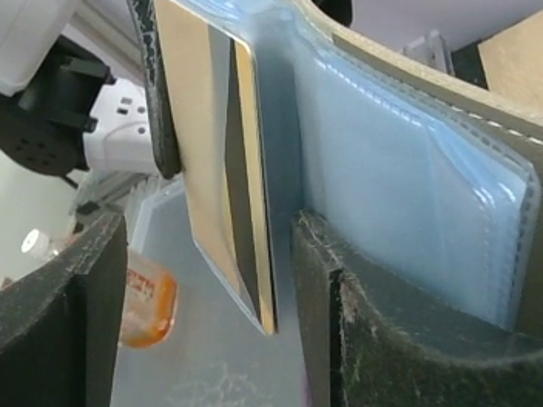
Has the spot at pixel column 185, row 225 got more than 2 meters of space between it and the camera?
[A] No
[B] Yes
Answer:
A
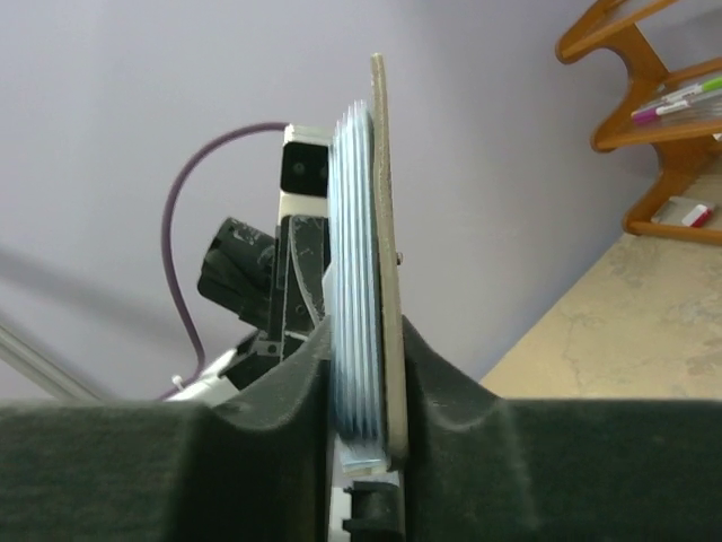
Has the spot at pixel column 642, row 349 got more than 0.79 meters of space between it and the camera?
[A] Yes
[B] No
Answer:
B
